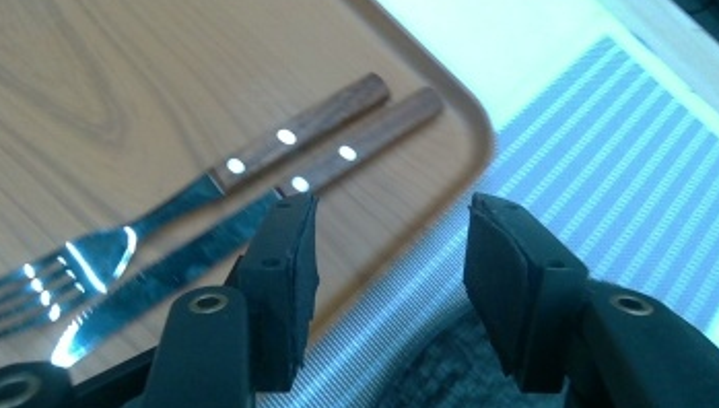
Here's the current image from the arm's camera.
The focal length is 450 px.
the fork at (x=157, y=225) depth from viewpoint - 7.2 in
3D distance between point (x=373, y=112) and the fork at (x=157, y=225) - 4.5 in
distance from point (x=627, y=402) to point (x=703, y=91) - 13.5 in
